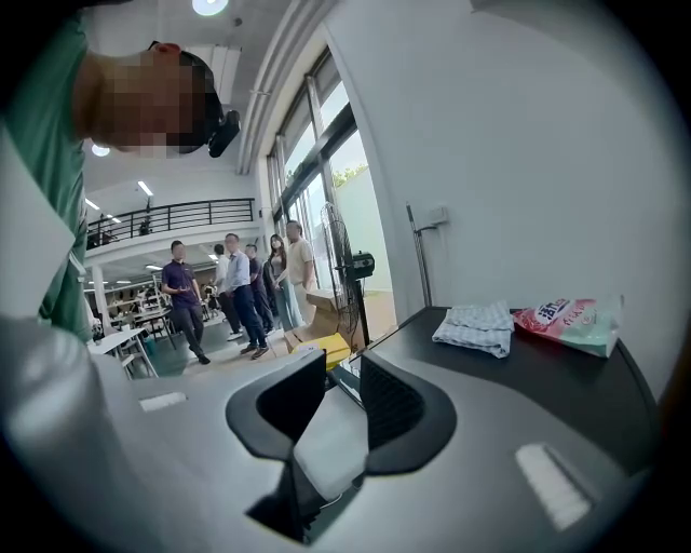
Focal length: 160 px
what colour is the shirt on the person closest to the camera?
their shirt is green.
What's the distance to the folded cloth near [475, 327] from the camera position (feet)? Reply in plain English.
The z-distance from the camera to the folded cloth near [475, 327] is 1ft.
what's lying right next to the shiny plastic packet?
a folded checked cloth
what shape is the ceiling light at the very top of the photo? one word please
round
